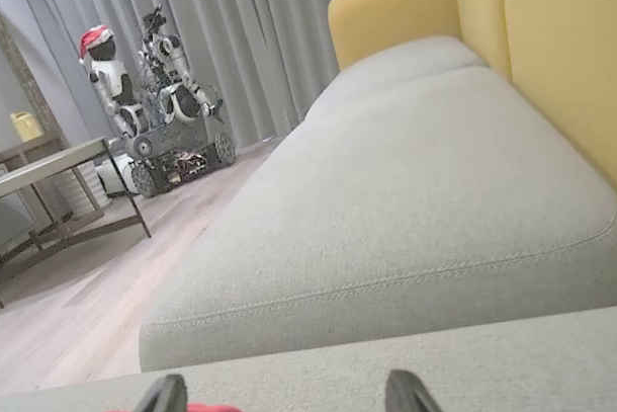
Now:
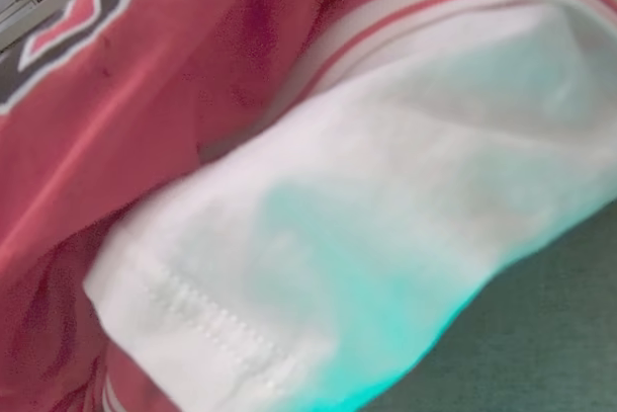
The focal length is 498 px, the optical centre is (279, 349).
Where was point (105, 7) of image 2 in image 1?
out of view
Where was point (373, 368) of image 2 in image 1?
out of view
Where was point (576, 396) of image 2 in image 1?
out of view
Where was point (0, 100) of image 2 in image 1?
out of view
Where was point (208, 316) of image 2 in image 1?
out of view
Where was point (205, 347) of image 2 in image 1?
out of view
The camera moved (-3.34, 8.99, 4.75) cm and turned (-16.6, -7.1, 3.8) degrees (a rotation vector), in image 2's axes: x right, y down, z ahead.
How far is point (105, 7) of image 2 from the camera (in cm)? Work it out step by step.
Same point in image 1: out of view, so can't triangulate
Depth ≈ 10.2 cm
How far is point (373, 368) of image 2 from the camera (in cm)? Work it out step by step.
Same point in image 1: out of view, so can't triangulate
Depth ≈ 7.8 cm
